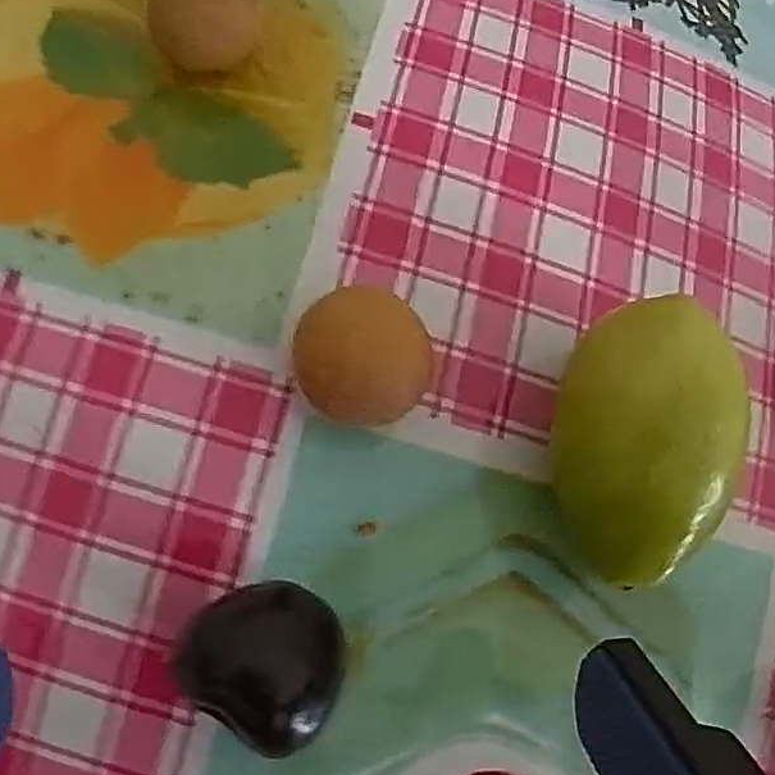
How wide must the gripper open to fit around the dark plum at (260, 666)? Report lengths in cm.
Maybe 3 cm.
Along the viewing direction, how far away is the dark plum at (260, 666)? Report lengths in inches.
About 5 in from the camera.
